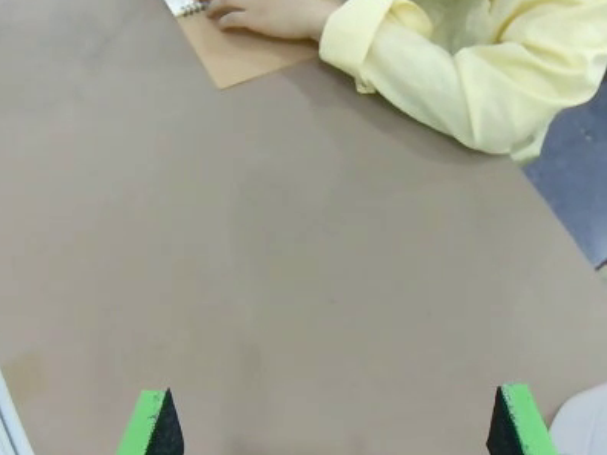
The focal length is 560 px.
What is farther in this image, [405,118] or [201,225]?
[405,118]

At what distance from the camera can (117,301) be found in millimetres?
510

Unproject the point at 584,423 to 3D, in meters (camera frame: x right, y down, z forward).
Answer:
(0.242, 0.170, 0.418)

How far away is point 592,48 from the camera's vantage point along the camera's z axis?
1.699 ft

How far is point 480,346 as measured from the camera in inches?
20.30

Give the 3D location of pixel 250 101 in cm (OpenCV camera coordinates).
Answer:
(-6.1, -14.2, 61.9)

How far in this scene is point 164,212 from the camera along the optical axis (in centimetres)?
55.3

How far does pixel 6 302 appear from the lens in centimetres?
49.9

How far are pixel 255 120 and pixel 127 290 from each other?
9.11 inches

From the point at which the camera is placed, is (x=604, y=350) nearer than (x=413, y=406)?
No

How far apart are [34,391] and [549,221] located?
0.565m

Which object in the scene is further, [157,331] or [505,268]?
[505,268]

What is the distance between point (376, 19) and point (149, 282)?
0.368 m

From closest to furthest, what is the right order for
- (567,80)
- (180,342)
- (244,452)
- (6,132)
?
(244,452), (180,342), (567,80), (6,132)

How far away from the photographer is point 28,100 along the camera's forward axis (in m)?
0.604

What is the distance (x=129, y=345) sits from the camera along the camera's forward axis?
493 mm

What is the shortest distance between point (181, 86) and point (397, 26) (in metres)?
0.256

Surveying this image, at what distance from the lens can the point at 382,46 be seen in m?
0.586

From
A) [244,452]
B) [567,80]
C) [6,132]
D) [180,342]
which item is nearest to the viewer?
[244,452]

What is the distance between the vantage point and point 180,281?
1.716ft

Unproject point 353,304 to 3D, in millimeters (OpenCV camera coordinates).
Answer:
(47, 73, 526)

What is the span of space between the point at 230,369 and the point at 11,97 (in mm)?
424

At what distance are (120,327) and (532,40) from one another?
20.09 inches
